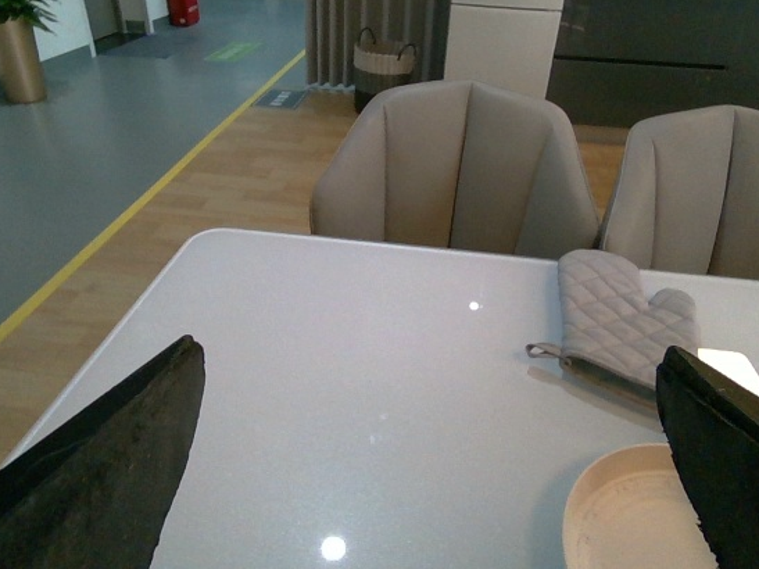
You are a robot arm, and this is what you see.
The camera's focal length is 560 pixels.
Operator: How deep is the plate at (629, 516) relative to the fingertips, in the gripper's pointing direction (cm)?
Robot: 18.6
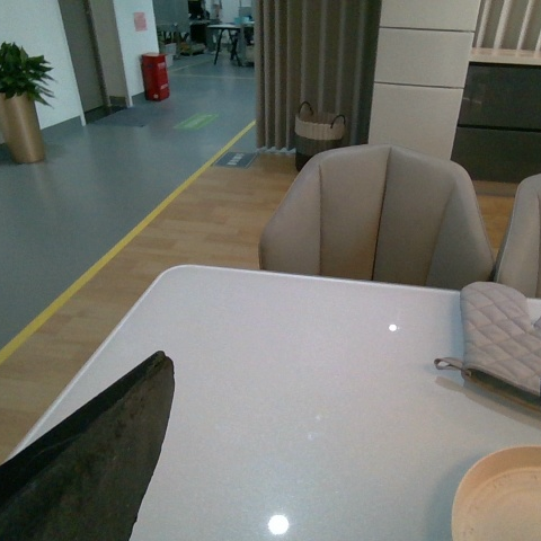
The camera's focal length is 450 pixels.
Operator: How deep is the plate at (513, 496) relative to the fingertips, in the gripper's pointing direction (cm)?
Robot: 18.9
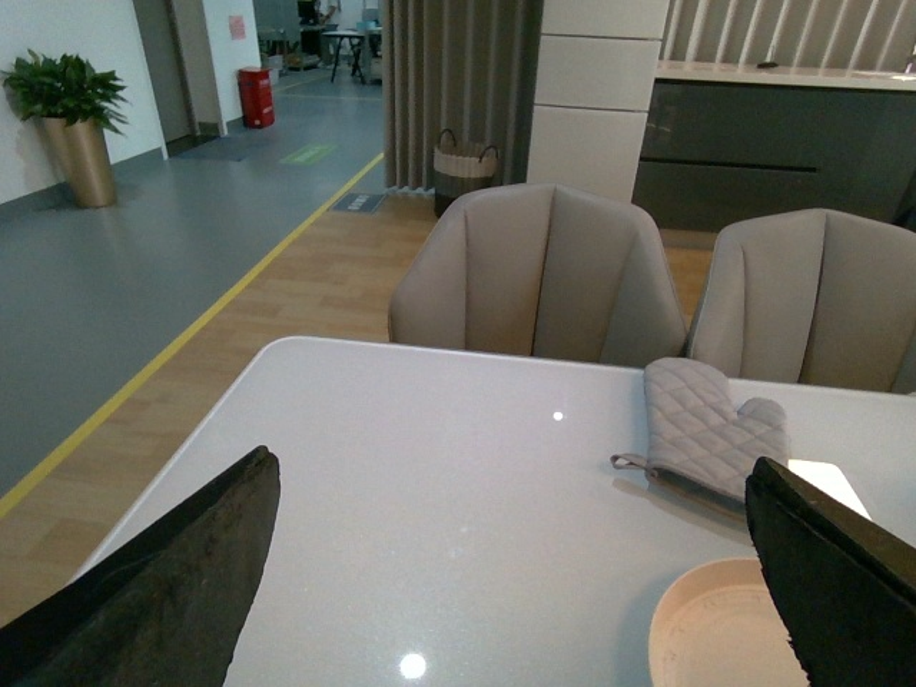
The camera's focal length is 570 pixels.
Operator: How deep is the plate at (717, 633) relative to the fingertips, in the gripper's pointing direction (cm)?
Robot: 18.6
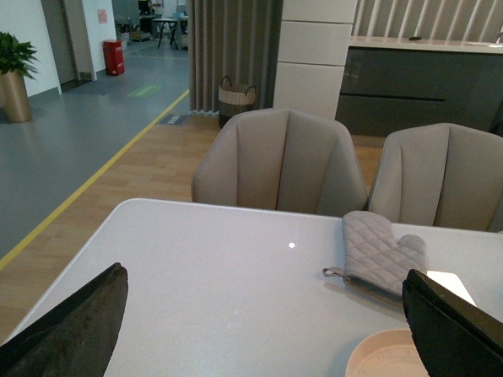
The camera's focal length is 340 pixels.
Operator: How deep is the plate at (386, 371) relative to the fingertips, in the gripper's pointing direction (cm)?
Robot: 18.9
